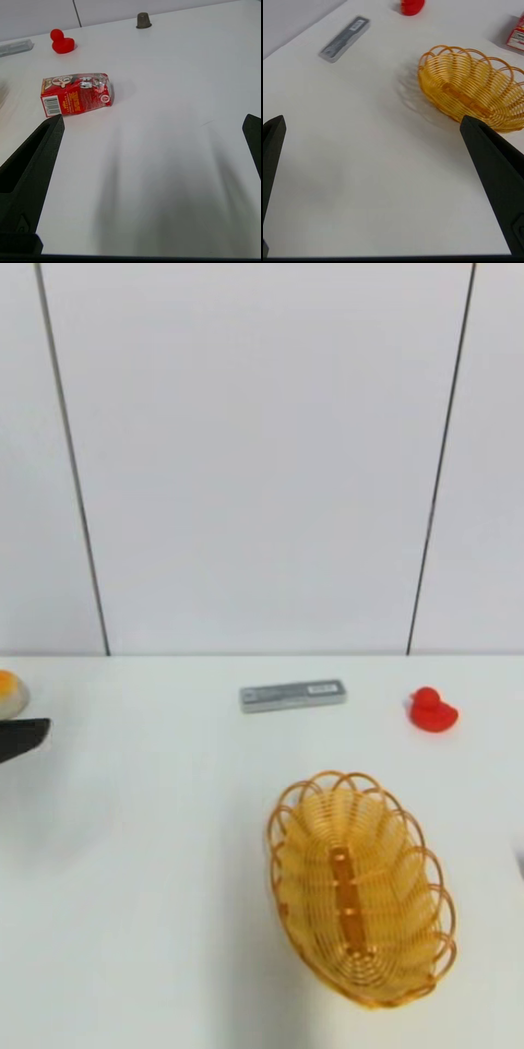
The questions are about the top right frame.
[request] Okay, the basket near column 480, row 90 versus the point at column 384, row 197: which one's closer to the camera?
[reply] The point at column 384, row 197, by the look of it.
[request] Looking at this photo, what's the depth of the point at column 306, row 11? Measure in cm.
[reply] About 46.6 cm from the camera.
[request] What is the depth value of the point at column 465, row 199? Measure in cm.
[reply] I'd say 33.3 cm.
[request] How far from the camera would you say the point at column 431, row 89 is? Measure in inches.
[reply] It's roughly 15.0 in from the lens.
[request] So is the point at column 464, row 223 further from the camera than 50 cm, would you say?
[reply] No
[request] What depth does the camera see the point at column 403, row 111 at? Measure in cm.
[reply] It's about 39.3 cm away.
